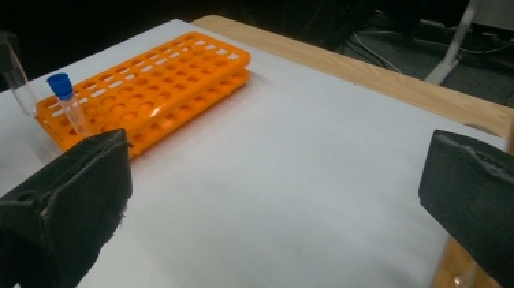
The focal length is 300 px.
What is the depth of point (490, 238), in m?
0.065
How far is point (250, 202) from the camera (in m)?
0.277
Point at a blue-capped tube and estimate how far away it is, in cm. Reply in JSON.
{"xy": [15, 74], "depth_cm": 22.7}
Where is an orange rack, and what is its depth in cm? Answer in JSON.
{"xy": [149, 93], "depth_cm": 33.6}
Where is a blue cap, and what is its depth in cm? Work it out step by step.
Position in the image: (60, 83)
Edges: (54, 74), (69, 99)
Apparent size = sqrt((69 - 54)^2 + (99 - 74)^2) = 29 px
Physical size ≈ 2.3 cm
Distance from the camera = focal length * physical size / apparent size = 300 * 2.3 / 29 = 23.8 cm
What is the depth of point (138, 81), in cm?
36.0
